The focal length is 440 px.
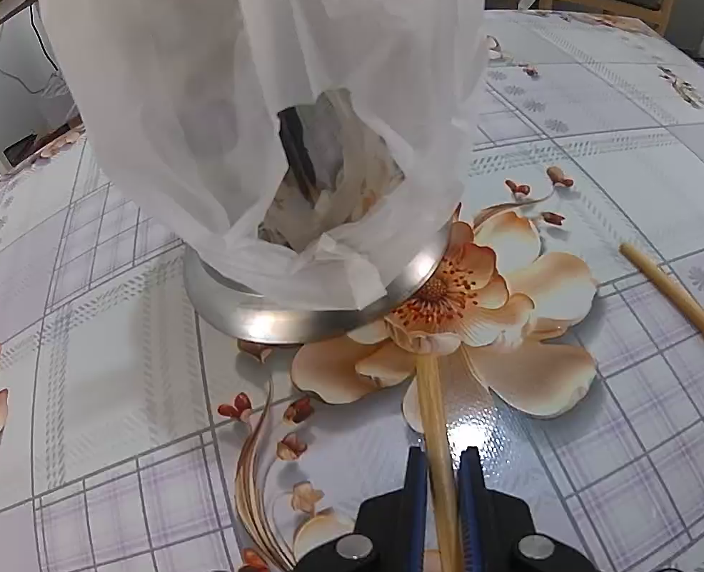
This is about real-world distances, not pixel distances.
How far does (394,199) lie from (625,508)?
11.4 cm

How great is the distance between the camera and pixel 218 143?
92 mm

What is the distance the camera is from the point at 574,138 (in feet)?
0.714

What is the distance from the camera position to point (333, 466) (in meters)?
0.127

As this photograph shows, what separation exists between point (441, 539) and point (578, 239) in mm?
133

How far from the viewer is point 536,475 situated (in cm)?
11.3

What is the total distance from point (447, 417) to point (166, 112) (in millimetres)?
116

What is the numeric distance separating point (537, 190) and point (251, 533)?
7.26 inches

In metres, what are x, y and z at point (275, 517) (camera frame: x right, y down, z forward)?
(-0.026, 0.068, 0.119)

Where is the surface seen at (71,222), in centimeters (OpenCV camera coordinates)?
(-18.8, -4.9, 24.7)

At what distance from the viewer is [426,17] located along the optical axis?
0.081 meters

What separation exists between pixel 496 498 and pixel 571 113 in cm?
24.2

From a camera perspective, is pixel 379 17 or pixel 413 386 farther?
pixel 413 386

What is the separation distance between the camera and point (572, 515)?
10.3 centimetres

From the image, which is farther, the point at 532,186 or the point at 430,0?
the point at 532,186

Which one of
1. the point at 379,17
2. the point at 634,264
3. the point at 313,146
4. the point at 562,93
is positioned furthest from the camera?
the point at 562,93

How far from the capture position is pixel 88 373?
0.549ft

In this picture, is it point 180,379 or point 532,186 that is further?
point 532,186

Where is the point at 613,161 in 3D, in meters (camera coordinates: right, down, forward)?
(0.137, -0.074, 0.202)

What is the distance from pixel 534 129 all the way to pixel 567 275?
111mm

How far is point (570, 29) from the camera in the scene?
0.343 meters

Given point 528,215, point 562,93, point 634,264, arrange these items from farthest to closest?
point 562,93
point 528,215
point 634,264

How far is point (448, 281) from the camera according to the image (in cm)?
16.4
